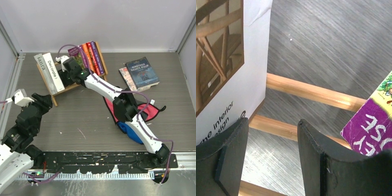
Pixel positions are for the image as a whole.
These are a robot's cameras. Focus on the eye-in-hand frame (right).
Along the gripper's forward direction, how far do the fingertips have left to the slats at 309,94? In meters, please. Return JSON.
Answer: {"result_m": 0.044}
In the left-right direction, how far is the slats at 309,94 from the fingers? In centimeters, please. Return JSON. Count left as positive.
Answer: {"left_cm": -3.9}
